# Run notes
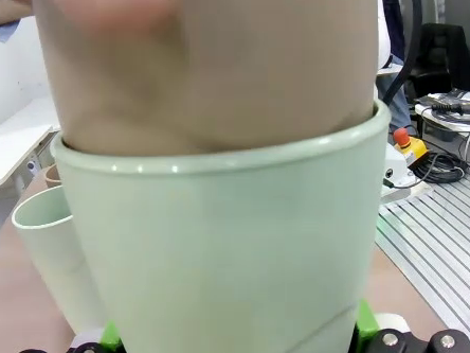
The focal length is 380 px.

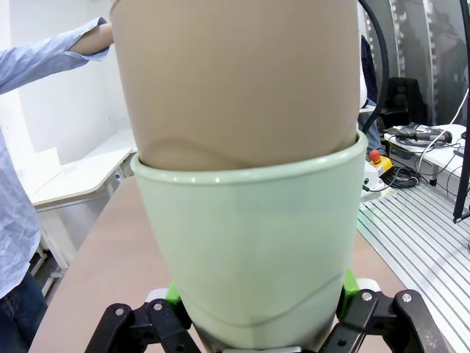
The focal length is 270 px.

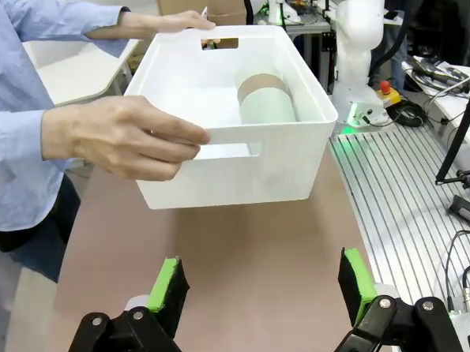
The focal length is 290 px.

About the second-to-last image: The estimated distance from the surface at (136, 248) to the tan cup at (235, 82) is 54 cm.
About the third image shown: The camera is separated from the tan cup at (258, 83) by 45 cm.
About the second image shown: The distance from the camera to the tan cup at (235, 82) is 5 cm.
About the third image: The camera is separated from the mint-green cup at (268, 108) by 41 cm.
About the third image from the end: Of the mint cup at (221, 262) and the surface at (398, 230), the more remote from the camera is the surface at (398, 230).
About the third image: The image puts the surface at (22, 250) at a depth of 60 cm.
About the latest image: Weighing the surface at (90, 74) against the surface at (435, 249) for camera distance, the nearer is the surface at (435, 249).
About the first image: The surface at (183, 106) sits 6 cm from the camera.
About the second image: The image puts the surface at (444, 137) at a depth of 87 cm.
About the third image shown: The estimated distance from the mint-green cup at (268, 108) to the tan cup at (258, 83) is 7 cm.
